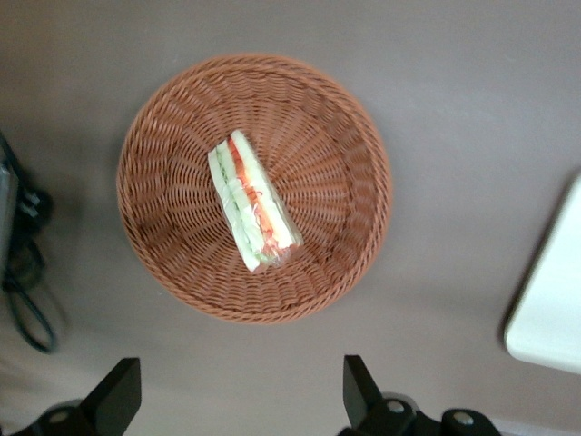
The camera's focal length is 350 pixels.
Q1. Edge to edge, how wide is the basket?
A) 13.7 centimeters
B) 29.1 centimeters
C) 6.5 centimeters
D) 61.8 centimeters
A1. B

